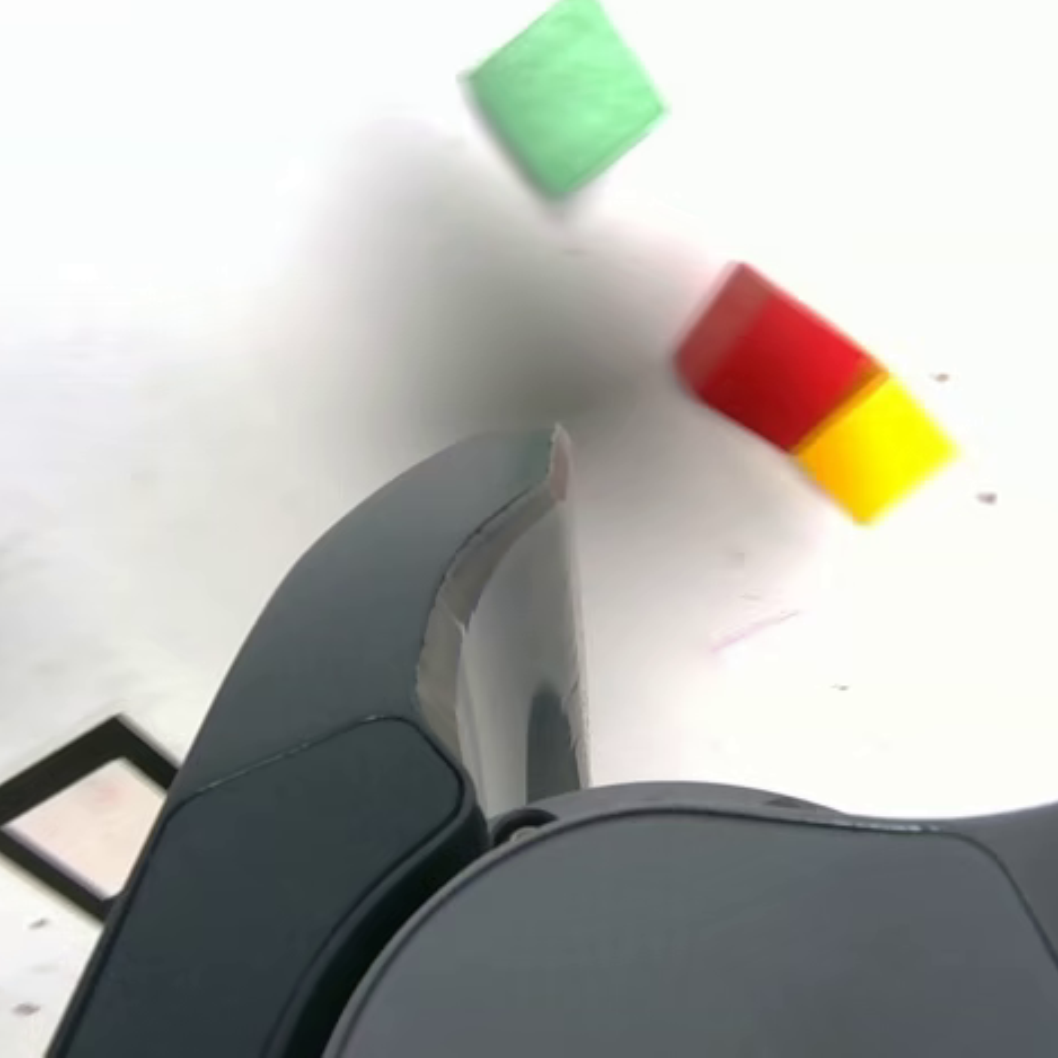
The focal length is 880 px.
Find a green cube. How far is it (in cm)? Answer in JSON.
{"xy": [565, 91], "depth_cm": 22.5}
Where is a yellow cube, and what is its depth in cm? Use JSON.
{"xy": [874, 450], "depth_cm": 28.0}
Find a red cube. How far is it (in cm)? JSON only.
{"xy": [772, 355], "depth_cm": 26.2}
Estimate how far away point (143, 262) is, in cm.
27.8
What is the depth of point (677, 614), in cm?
35.6
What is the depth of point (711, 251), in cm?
28.7
